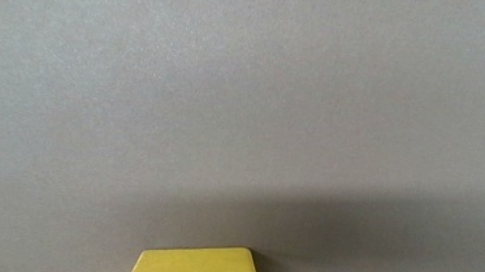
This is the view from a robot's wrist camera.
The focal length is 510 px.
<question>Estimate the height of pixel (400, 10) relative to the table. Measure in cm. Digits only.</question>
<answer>0.0</answer>
